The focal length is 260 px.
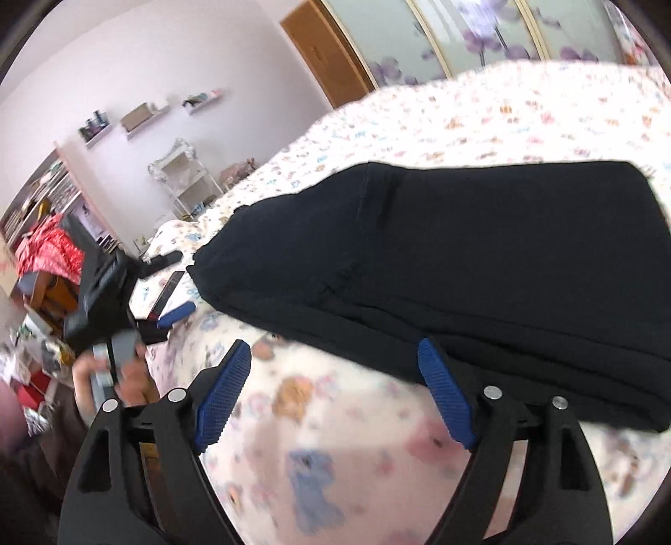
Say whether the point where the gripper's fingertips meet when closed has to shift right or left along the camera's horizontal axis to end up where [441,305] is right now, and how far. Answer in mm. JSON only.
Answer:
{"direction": "right", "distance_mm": 68}

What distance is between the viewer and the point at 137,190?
5.477 ft

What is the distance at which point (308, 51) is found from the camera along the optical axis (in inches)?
94.93

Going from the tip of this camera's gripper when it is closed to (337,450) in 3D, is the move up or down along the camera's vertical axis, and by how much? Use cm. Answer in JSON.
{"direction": "down", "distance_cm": 5.7}

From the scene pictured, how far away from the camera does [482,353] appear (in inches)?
4.71

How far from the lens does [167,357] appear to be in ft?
0.948

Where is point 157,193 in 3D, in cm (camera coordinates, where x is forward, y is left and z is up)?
(181.4, 156.4, 69.5)

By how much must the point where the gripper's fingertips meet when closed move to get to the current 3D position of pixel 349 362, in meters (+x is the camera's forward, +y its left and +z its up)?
(0.029, -0.008, -0.021)

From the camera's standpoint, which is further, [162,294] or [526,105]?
[162,294]

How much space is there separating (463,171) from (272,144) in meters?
2.831

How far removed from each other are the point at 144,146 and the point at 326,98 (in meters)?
2.409

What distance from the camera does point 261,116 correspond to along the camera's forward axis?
2.393 meters

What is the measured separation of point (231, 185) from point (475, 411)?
2341 millimetres

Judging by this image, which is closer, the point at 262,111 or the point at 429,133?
the point at 429,133

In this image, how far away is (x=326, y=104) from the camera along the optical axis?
9.869 feet

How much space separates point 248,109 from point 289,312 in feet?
9.414

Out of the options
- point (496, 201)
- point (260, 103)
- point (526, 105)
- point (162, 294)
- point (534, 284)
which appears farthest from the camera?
point (260, 103)

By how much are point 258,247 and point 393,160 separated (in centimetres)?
26.1

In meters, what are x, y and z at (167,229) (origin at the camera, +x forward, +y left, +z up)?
(0.608, 0.467, 0.121)

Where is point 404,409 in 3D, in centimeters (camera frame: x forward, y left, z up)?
(11.8, -3.6, -7.1)

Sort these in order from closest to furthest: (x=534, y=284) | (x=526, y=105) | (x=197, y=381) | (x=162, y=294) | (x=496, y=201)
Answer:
(x=197, y=381) → (x=534, y=284) → (x=496, y=201) → (x=526, y=105) → (x=162, y=294)

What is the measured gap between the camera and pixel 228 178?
2088 millimetres

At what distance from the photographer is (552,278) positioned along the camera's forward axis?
117mm

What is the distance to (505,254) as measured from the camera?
0.473 ft

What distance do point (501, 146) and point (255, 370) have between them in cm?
38.4

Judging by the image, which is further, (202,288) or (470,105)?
(470,105)

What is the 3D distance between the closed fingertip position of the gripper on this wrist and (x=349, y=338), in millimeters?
39
